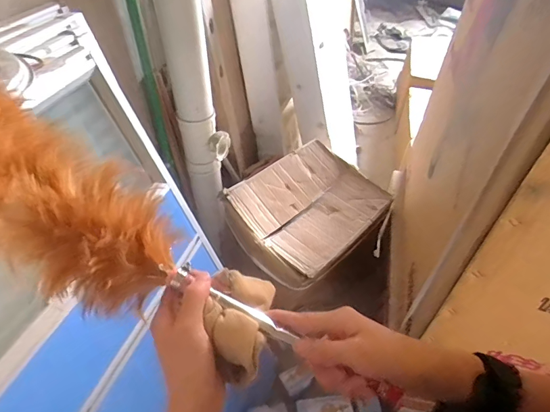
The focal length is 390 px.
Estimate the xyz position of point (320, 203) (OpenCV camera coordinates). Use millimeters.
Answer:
(173, -9, 1468)

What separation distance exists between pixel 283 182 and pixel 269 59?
0.471m

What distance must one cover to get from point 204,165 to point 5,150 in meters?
0.971

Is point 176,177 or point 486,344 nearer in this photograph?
point 486,344

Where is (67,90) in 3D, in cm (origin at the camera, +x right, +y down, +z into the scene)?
(-31.0, -17.5, 62.1)

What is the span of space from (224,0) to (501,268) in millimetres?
1212

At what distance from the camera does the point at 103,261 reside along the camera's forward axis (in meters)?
0.334

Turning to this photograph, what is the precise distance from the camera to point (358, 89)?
9.181 feet

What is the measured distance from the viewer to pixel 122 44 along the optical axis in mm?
1059

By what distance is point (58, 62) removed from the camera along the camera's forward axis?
638 mm

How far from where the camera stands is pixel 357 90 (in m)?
2.799

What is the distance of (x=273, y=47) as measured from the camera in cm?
145.7

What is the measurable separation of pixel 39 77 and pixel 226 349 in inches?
19.61

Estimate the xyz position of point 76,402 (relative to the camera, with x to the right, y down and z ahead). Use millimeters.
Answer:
(-409, 408, 850)

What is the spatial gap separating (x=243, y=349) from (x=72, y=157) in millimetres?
238

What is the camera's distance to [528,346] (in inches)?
28.31

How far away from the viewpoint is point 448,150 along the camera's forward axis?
1.033 metres

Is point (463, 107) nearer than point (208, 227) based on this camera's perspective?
Yes

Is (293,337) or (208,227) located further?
(208,227)

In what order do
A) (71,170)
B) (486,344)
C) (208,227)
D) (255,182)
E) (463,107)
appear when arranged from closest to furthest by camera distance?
(71,170), (486,344), (463,107), (255,182), (208,227)

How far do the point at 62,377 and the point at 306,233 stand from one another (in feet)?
2.589

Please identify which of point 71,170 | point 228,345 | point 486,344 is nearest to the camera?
point 228,345

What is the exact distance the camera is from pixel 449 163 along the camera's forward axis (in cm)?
98.0
